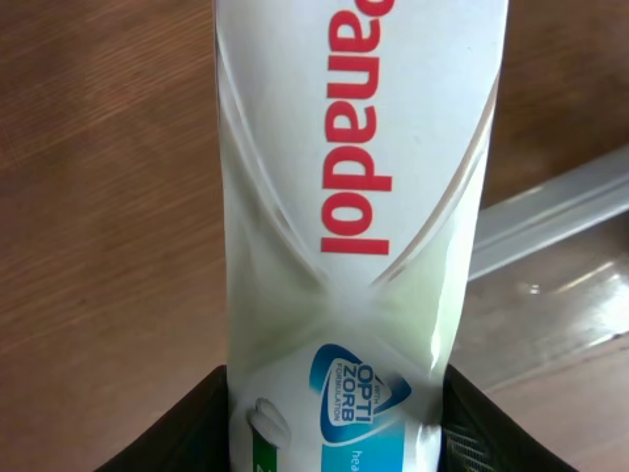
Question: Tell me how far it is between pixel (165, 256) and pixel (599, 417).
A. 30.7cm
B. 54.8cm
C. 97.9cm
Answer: A

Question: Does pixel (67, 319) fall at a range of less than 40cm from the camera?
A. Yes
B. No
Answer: A

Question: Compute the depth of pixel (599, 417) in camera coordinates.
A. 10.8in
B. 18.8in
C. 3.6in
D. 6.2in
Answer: A

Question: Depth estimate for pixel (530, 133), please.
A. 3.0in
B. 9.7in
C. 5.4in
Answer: B

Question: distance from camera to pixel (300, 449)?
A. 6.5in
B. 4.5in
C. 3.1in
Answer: C

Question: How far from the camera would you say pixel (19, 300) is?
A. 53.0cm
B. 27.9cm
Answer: B

